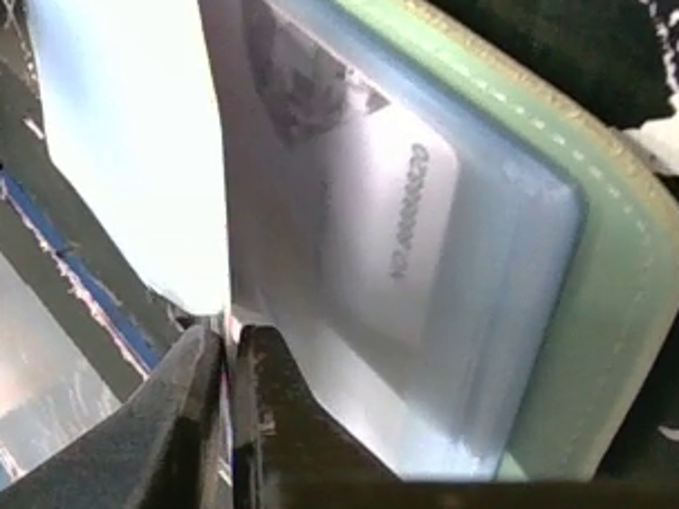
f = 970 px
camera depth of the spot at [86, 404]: 40 cm.
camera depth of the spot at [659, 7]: 9 cm.
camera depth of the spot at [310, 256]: 15 cm.
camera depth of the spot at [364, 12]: 12 cm.
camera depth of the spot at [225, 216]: 17 cm.
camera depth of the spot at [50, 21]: 20 cm.
